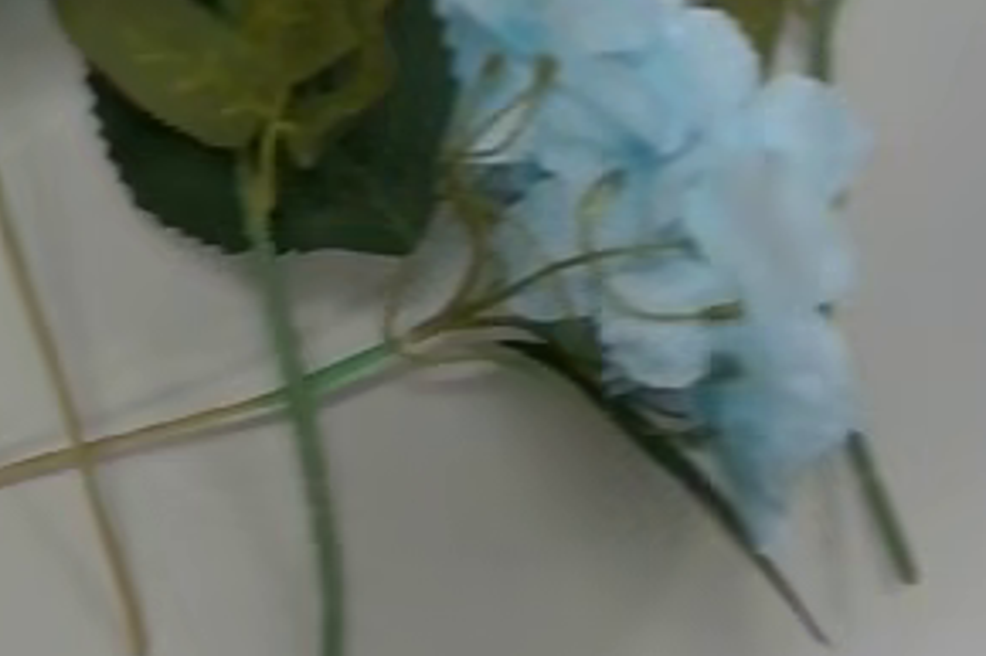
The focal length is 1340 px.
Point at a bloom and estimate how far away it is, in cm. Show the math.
Position in the image: (620, 158)
Edge pixels: (541, 321), (761, 79)
Size in pixels = sqrt((761 - 541)^2 + (321 - 79)^2) = 327 px
Actual size: about 8.1 cm
Depth = focal length * actual size / size in pixels = 1340 * 8.1 / 327 = 33.2 cm
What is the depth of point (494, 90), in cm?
32.1
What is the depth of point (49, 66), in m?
0.330
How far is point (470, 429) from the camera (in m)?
0.361
